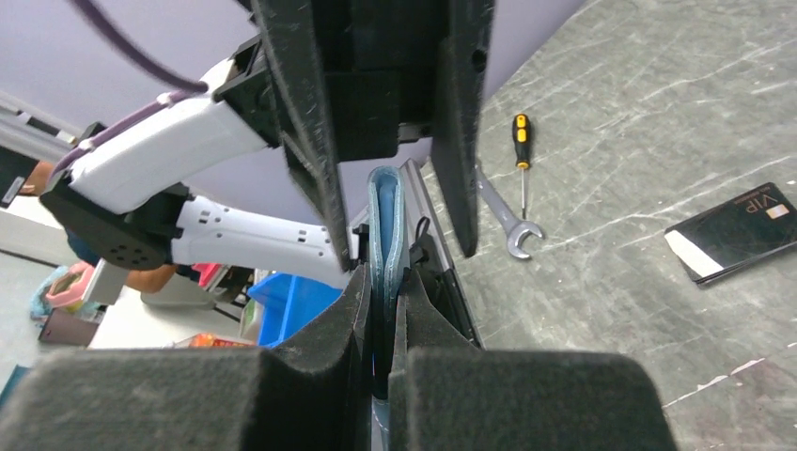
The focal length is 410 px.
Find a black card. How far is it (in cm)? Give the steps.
Location: (745, 229)
Edges: (721, 204), (748, 263)
Apparent size = sqrt((748 - 721)**2 + (263 - 204)**2) = 65 px
True size ~ 5.4 cm
Depth = focal length * true size / apparent size = 410 * 5.4 / 65 = 34.1 cm
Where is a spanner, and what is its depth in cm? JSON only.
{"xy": [519, 229], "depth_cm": 50.7}
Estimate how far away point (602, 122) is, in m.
0.49
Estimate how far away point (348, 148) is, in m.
0.21
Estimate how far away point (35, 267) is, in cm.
256.7
